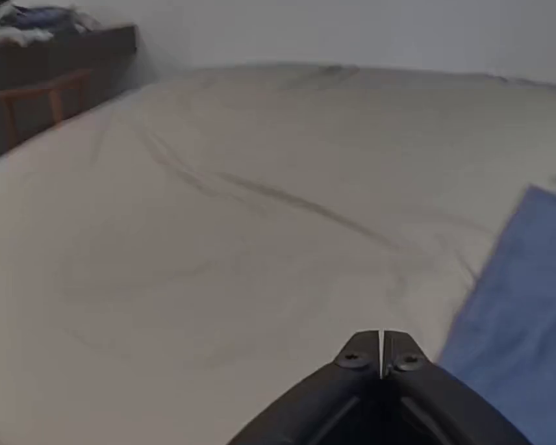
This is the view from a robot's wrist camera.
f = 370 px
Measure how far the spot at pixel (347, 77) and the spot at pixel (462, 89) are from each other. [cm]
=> 38.9 centimeters
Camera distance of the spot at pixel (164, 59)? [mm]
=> 1574 millimeters or so.
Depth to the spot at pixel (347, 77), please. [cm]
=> The camera is 115.7 centimeters from the spot at pixel (347, 77).
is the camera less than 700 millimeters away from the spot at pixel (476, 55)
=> nope
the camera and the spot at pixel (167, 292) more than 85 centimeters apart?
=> nope
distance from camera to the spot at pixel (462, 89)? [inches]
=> Depth: 39.1 inches.
